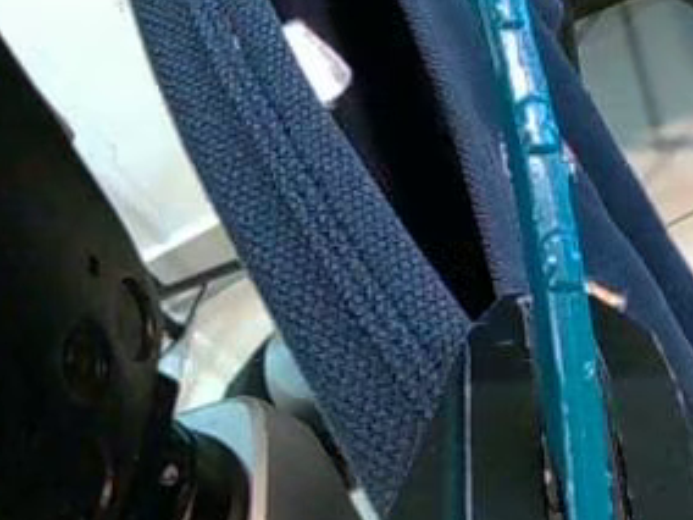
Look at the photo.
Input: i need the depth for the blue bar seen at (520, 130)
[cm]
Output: Roughly 8.3 cm from the viewpoint.
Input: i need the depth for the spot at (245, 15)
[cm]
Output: Roughly 11.7 cm from the viewpoint.
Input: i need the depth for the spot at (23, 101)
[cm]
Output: Roughly 30.7 cm from the viewpoint.
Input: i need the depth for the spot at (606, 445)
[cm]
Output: Roughly 7.3 cm from the viewpoint.
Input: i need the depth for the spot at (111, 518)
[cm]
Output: Roughly 32.8 cm from the viewpoint.
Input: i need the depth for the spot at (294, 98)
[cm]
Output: Roughly 11.1 cm from the viewpoint.
